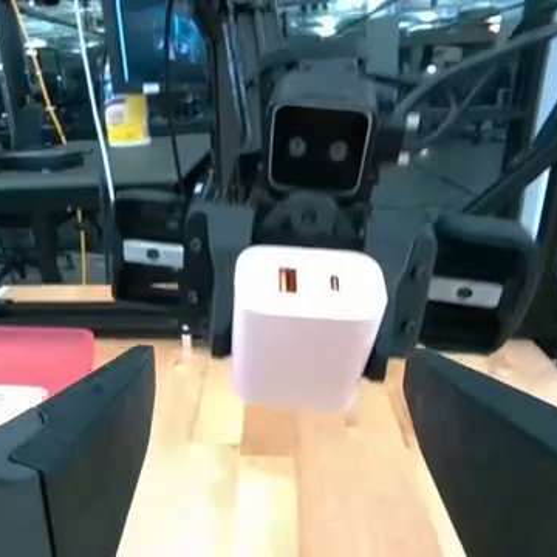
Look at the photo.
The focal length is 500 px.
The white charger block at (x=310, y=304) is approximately 4 cm in width.
